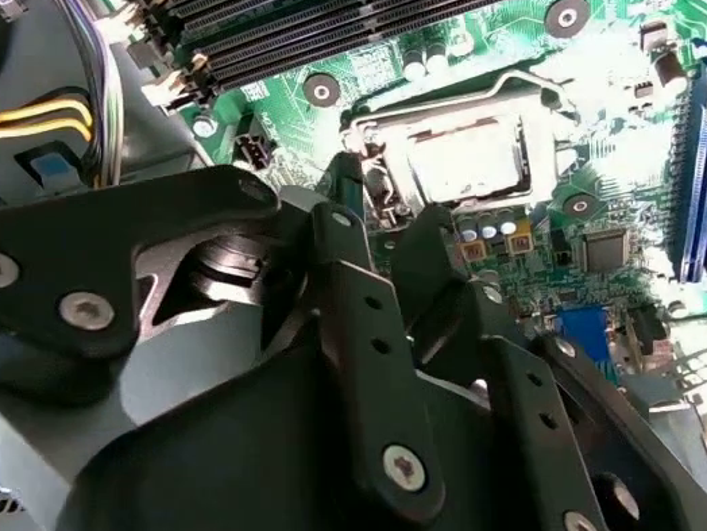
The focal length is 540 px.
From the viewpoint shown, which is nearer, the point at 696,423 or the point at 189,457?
the point at 189,457

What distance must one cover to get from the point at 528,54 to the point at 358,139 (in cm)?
5.9

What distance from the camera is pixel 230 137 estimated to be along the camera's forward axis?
0.190m

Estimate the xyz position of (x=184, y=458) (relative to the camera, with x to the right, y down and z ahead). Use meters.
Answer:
(-0.019, 0.022, 0.060)

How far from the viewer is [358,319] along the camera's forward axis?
8.8 cm

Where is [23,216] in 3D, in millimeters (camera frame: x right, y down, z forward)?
(-48, -7, 77)

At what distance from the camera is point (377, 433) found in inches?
2.70

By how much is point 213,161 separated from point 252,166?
0.071ft

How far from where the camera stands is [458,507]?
0.239ft

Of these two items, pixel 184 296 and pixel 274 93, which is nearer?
pixel 184 296

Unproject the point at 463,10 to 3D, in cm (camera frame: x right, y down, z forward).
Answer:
(3.0, -7.0, 14.7)

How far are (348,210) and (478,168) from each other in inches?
3.04

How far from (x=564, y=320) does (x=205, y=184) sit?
196 millimetres

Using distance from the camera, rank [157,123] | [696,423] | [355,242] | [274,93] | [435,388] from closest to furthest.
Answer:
[435,388] < [355,242] < [274,93] < [157,123] < [696,423]

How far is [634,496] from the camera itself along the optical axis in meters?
0.095

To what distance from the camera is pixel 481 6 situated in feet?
0.477

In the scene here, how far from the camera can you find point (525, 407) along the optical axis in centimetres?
8.8

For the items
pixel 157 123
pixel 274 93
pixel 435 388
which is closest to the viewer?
pixel 435 388

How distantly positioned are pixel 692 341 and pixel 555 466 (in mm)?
210

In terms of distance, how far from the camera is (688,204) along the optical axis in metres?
0.188

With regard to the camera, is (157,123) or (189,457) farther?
(157,123)

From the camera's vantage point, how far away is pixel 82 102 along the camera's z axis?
0.158 metres

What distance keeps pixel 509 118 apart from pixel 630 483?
4.50 inches
